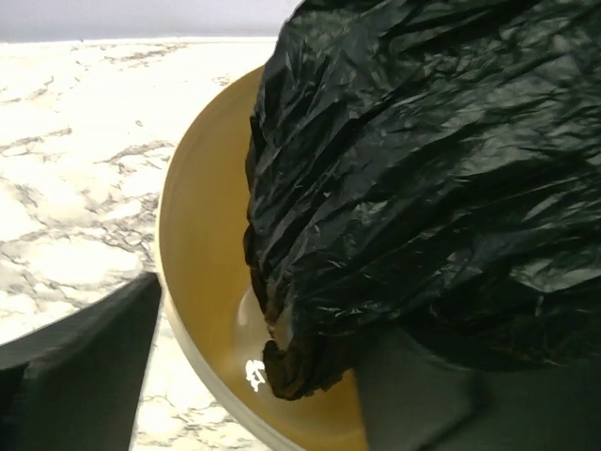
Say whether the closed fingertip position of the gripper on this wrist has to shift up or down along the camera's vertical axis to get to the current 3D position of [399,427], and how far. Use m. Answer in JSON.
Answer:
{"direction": "down", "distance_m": 0.019}

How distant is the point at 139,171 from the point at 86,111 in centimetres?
12.8

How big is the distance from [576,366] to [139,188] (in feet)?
1.589

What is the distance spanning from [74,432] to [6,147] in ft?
1.757

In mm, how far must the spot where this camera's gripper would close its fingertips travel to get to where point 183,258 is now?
65

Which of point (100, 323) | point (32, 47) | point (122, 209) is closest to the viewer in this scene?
point (100, 323)

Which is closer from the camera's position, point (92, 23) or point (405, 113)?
point (405, 113)

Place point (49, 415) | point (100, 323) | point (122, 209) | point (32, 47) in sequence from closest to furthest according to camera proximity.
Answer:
point (49, 415) < point (100, 323) < point (122, 209) < point (32, 47)

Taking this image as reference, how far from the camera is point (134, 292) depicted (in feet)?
0.373

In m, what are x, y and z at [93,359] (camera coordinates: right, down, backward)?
(-0.043, 0.028, -0.082)

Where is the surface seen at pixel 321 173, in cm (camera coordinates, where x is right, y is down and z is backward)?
(0.6, -1.4, -11.3)

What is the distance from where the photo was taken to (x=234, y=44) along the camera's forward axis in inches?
24.10

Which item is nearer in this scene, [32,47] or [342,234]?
[342,234]

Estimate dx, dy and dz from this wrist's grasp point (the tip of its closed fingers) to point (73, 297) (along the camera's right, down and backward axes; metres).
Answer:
(-0.215, 0.053, -0.251)

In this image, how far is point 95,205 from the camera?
453mm

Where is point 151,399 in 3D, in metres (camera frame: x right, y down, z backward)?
(-0.138, 0.161, -0.363)

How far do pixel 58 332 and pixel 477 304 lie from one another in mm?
95

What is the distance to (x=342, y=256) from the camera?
0.099 meters

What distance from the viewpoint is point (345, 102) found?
0.109m

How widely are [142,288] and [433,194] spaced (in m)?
0.085

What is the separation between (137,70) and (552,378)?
628 millimetres

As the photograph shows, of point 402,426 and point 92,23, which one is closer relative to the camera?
point 402,426

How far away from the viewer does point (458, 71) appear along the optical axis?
10.6 cm

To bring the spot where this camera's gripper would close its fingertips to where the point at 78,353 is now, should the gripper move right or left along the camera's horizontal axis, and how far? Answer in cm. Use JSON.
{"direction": "left", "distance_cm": 2.5}

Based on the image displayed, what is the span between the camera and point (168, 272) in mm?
175

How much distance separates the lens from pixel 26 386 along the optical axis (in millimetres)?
58

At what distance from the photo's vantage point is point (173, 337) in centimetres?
39.3
